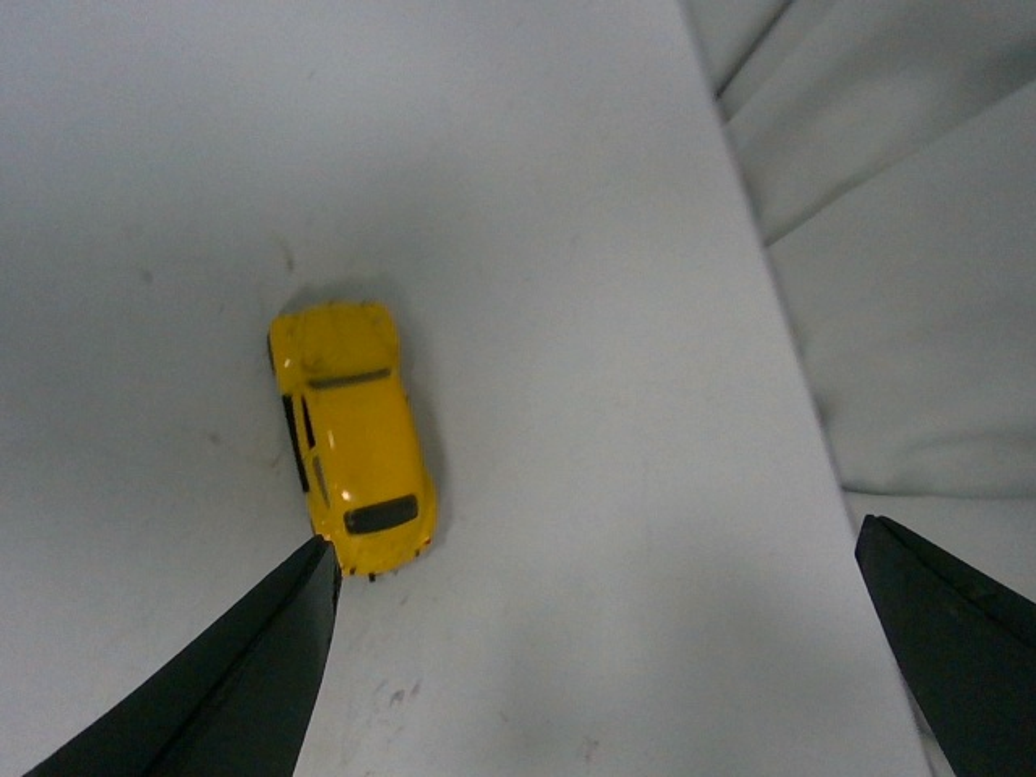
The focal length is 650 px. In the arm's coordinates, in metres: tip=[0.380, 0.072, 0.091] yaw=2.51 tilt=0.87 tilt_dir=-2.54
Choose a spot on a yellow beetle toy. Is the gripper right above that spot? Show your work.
Yellow beetle toy: pixel (352, 434)
Going straight down, the gripper lands at: (386, 562)
Gap right in the image ≈ -0.019 m
Gap up in the image ≈ 0.041 m
Image right, in the arm's axes = (cos(yaw), sin(yaw)) = (cos(2.51), sin(2.51)) = (-0.807, 0.590)
Image up, in the arm's axes = (-sin(yaw), cos(yaw)) = (-0.590, -0.807)
Move = gap right × image right + gap up × image up = -0.019 × (-0.807, 0.590) + 0.041 × (-0.590, -0.807) = (-0.009, -0.044) m
Target = tip + move = (0.380, 0.072) + (-0.009, -0.044) = (0.371, 0.028) m
Distance to move = √((-0.009)² + (-0.044)²) = 0.045 m
Lined up (within 0.02 m)? 0.045 ≥ 0.02, so no
